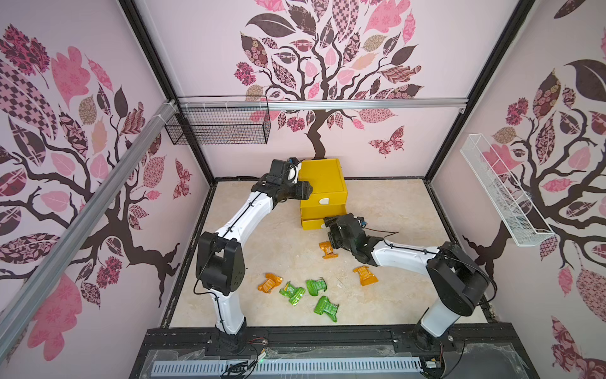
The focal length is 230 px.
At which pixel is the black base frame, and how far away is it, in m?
(476, 352), 0.732 m
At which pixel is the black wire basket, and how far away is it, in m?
(195, 120), 1.070 m
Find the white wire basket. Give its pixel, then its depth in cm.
(514, 210), 76.2 cm
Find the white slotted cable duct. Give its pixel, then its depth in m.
(408, 364), 0.716 m
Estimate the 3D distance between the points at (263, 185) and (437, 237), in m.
0.807
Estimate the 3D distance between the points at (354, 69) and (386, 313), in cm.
90.7
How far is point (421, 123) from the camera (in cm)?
103.8
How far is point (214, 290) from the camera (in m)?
0.534
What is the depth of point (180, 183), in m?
0.997
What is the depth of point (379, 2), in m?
0.720
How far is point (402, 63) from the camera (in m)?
0.851
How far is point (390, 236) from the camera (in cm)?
70.6
